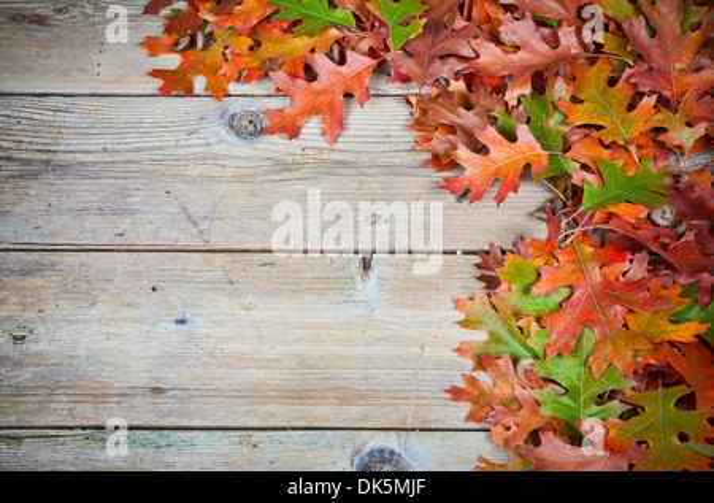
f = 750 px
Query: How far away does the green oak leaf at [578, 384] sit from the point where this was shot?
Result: Its depth is about 25 in.
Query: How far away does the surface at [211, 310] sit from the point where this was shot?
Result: Its depth is about 26 in.
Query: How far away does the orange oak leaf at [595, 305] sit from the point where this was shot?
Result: Its depth is about 24 in.
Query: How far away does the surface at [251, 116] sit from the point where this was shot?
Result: Its depth is about 26 in.
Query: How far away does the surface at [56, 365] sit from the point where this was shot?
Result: Its depth is about 26 in.
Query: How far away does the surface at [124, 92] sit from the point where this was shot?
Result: Its depth is about 26 in.
